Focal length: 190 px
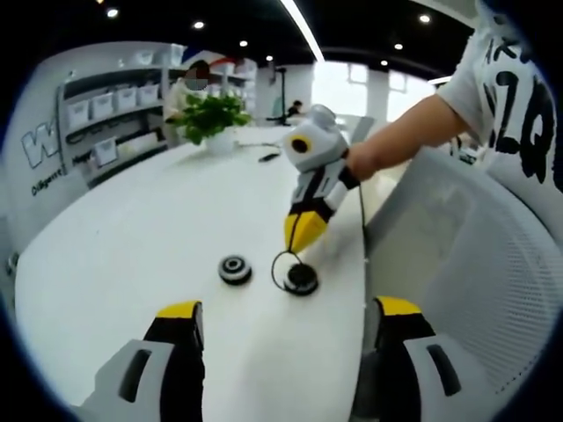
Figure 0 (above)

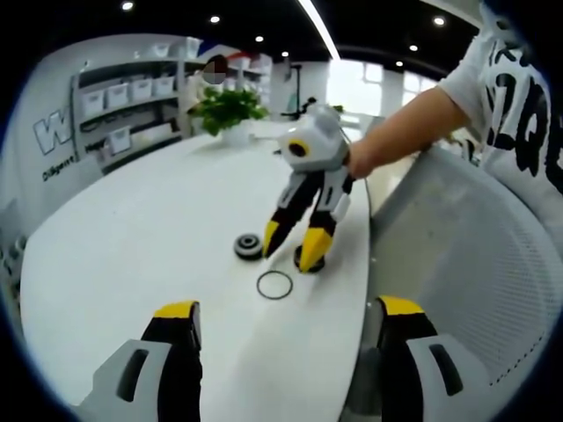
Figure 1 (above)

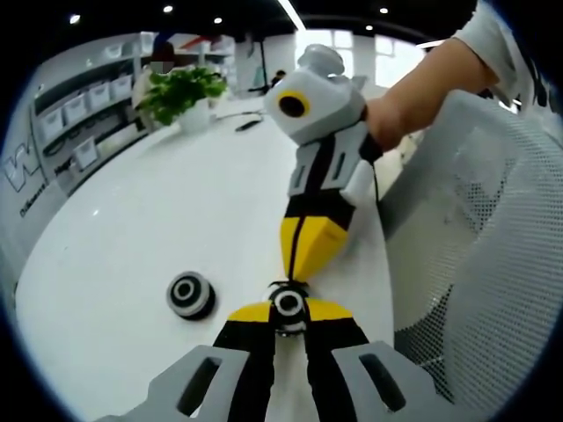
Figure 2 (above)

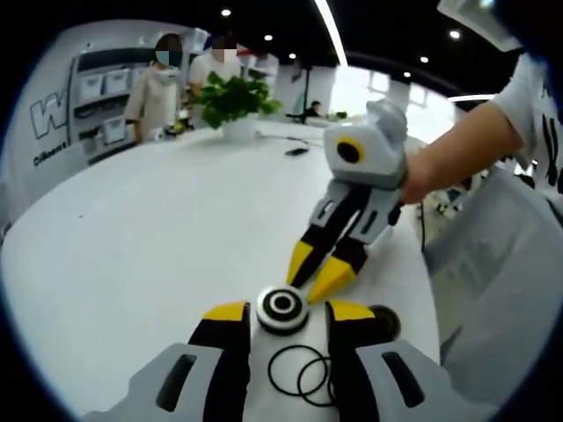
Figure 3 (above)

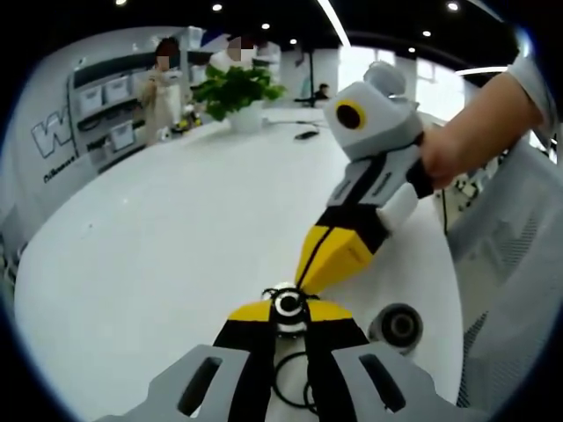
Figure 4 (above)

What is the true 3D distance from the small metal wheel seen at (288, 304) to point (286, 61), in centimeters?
475.6
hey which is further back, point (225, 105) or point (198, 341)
point (225, 105)
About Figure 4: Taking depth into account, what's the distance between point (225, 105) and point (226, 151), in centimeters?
26.2
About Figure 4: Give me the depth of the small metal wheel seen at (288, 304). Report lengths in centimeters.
11.9
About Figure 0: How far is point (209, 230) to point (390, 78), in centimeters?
534.1
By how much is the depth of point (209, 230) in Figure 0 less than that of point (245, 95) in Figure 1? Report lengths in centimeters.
39.4
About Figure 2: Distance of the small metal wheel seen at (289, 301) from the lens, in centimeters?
12.2
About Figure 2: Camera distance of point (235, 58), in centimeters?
295.6
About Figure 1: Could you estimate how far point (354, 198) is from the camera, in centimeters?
41.0
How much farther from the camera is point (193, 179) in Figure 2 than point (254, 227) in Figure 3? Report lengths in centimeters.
6.5
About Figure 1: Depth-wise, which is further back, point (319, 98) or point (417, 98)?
point (319, 98)
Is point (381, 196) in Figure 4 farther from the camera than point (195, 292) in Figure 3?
no
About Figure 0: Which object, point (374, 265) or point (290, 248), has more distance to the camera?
point (374, 265)
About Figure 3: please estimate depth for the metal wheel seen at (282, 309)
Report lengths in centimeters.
12.8
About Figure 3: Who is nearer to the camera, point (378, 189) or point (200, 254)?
point (378, 189)
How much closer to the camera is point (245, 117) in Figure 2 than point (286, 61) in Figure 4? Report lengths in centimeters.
251.7
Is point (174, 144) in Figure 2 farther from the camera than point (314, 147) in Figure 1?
yes
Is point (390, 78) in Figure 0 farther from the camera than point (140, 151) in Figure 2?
yes
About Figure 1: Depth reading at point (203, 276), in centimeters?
22.3
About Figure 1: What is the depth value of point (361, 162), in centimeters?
25.5
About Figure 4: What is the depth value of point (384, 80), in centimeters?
10.4
